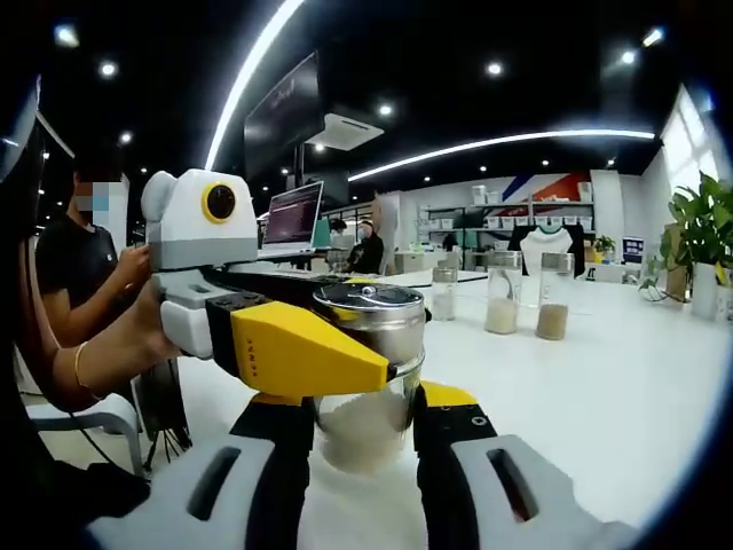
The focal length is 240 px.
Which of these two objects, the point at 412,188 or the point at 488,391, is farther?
the point at 412,188

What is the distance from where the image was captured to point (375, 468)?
0.085m

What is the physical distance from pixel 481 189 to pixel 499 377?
540.6 centimetres

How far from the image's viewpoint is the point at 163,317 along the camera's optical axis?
7.8cm

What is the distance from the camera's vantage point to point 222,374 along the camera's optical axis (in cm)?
21.4

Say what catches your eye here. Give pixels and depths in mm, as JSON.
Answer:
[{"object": "seasoning bottle", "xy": [396, 339], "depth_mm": 76}]

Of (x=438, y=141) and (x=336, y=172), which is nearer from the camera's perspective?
(x=336, y=172)

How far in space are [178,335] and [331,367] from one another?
0.068 metres

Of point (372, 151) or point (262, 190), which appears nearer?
point (372, 151)

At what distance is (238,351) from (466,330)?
0.347 meters

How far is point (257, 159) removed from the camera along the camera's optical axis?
89.9cm

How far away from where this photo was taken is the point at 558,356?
0.691 feet

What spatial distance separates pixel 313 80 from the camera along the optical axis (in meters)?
0.602

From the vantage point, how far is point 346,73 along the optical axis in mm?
2054

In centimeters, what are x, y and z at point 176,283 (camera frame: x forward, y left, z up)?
(9.4, 9.3, -0.4)

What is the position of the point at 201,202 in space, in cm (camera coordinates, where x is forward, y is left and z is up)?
(11.7, 9.8, 4.4)

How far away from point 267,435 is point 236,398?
0.502 ft

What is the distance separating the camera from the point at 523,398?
0.157 metres
